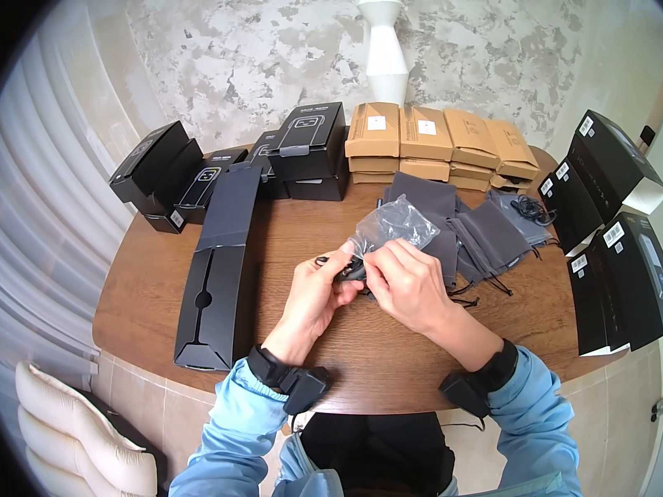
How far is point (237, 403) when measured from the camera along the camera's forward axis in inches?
9.06

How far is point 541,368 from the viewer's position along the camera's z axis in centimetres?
19.6

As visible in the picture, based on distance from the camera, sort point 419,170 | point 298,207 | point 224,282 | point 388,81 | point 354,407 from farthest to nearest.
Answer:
point 388,81 > point 298,207 > point 419,170 > point 224,282 > point 354,407

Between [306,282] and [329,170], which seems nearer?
[306,282]

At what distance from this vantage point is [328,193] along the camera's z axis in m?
0.444

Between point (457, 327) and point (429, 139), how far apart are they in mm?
304

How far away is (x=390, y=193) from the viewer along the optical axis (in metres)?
0.416

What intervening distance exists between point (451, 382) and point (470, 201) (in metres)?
0.330

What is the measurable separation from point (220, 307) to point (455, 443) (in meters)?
1.016

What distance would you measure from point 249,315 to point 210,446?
198 millimetres

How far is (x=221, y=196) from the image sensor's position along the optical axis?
0.424 meters

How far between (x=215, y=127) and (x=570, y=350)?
1.985m

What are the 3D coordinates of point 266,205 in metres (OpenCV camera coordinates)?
(-0.118, -0.078, 0.448)

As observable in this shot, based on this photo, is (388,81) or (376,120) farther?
(388,81)

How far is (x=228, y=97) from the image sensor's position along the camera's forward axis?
50.71 inches

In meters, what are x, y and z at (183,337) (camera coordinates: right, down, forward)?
(-0.200, 0.114, 0.282)

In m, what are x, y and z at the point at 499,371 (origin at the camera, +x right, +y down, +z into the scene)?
(0.177, 0.133, 0.204)

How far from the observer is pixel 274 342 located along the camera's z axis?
256 mm

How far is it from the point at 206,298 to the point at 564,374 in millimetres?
529

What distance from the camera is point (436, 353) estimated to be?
0.962ft

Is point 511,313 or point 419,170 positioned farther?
point 419,170

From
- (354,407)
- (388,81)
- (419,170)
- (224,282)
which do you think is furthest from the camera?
(388,81)

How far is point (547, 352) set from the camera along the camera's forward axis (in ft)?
0.814
